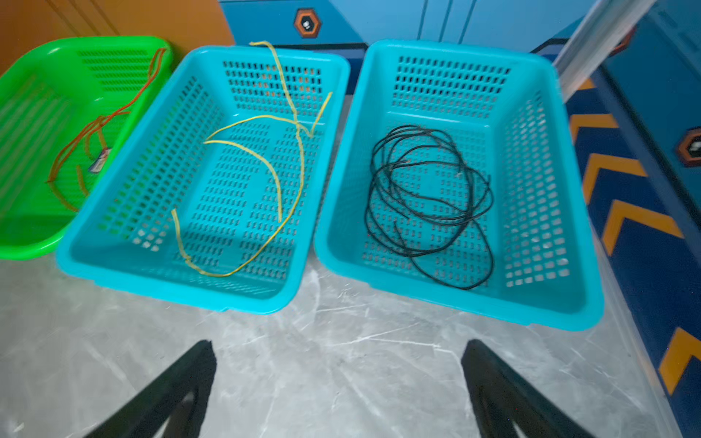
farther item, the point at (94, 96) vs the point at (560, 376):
the point at (94, 96)
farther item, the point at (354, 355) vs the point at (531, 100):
the point at (531, 100)
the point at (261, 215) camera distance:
382mm
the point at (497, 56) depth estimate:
361mm
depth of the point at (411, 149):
418mm
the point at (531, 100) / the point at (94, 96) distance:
797mm
